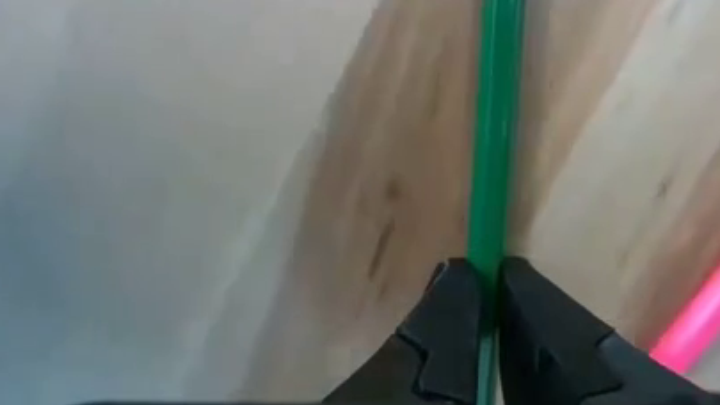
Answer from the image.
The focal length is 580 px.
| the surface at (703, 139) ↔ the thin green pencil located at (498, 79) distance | 42 mm |
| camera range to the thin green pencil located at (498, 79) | 96 mm |
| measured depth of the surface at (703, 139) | 101 mm |
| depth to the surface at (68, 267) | 111 mm |
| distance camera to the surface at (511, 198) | 105 mm |
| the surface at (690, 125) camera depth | 100 mm |
